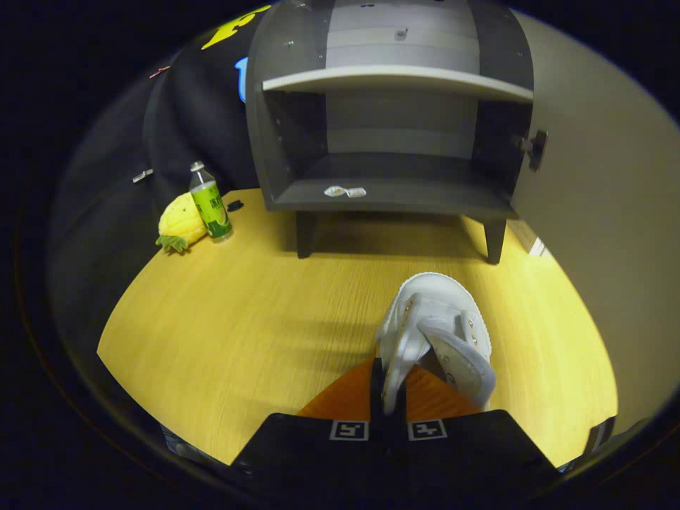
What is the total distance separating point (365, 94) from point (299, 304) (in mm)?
506

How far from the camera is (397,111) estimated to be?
417mm

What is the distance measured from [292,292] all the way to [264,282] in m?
0.058

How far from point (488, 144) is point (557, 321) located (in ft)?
1.254

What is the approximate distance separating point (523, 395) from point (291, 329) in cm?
29.8

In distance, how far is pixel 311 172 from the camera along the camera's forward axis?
0.391 m

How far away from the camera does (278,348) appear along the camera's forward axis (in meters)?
0.261

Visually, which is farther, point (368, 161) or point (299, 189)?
point (368, 161)

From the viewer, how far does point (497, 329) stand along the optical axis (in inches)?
8.94

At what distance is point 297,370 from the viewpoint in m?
0.236

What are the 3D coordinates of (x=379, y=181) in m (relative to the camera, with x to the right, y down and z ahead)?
(0.054, -0.125, 0.326)

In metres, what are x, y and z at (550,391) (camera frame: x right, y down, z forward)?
(0.229, 0.184, 0.135)

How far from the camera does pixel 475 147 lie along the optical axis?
407mm

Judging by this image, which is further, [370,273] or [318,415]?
[370,273]

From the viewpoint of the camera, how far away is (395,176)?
0.342 m

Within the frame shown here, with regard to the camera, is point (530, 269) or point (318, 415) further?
point (530, 269)

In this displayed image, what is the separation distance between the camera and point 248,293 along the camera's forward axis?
0.343m

